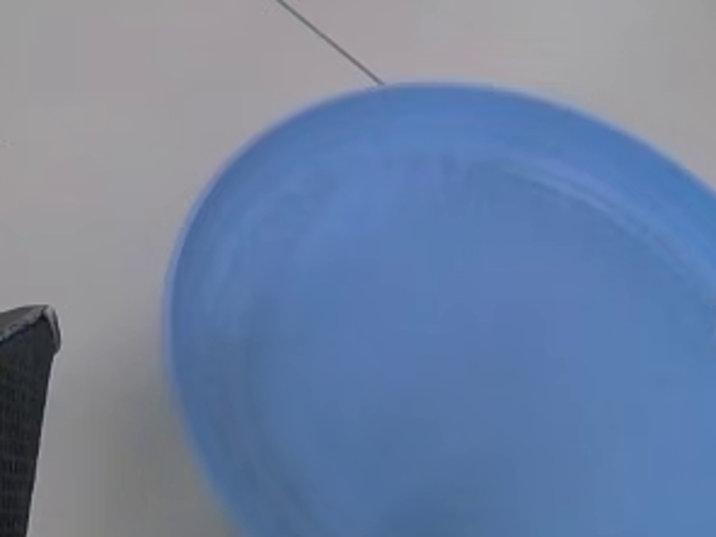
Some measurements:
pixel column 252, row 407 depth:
24.9 cm
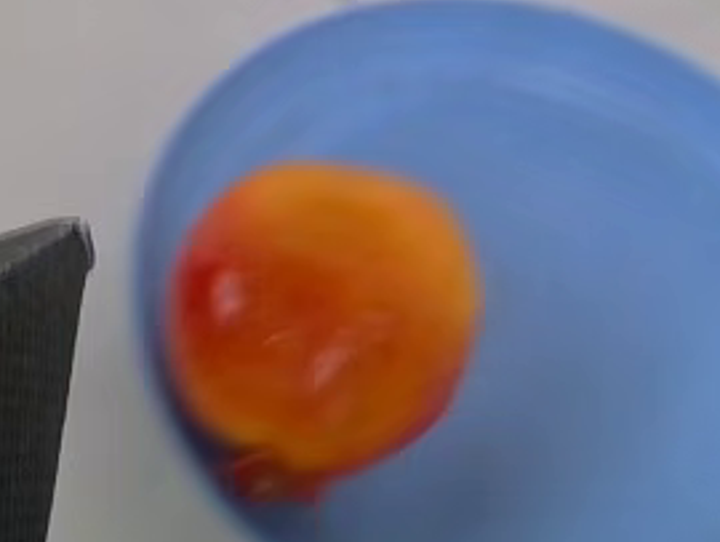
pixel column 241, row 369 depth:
20.9 cm
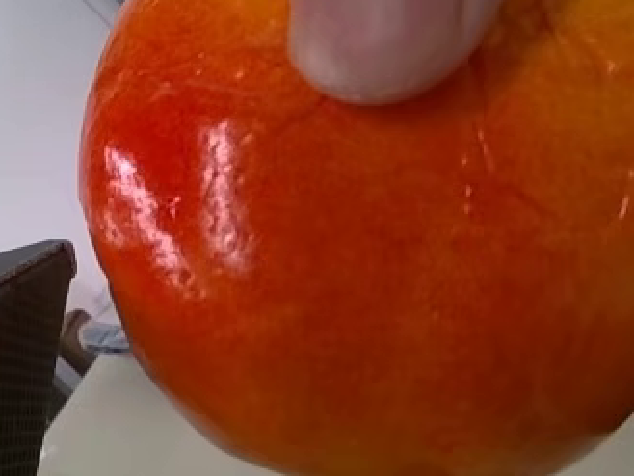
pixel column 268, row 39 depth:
7.0 cm
